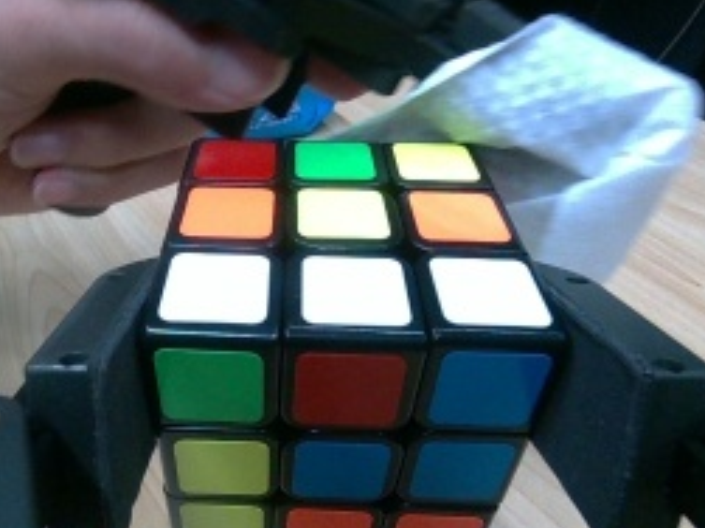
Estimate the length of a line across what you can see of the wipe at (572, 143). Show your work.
Real size ≈ 4.5 cm
Opposite edges: (444, 67), (658, 195)
Size in the image = √((658 - 444)² + (195 - 67)²) = 249 px
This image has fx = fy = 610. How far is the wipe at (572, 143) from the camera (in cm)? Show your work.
Distance from the camera = focal length × real size / size in the image = 610 × 4.5 / 249 = 11.0 cm
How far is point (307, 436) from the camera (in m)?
0.079
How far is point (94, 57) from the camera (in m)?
0.122
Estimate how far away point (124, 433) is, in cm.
6.9
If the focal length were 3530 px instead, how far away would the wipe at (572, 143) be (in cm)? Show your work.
Distance from the camera = focal length × real size / size in the image = 3530 × 4.5 / 249 = 63.8 cm
